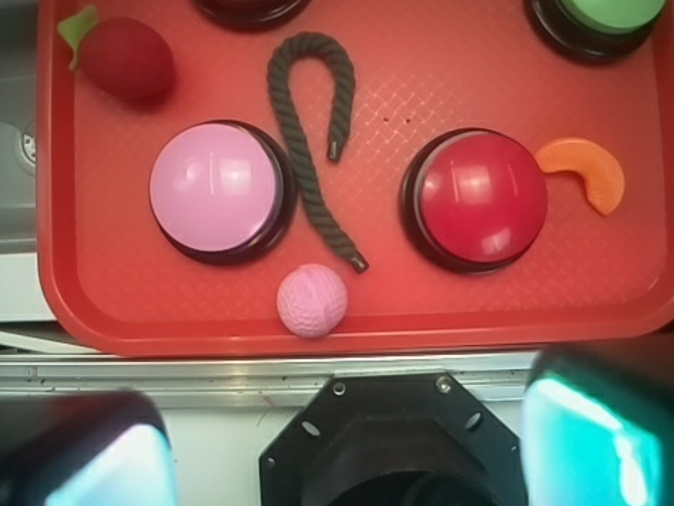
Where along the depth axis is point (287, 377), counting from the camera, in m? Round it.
0.29 meters
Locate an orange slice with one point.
(587, 170)
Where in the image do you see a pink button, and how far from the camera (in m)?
(215, 188), 0.26 meters
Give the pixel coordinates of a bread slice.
No bread slice in view
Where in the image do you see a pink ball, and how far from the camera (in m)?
(312, 298), 0.26 meters
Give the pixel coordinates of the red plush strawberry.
(130, 59)
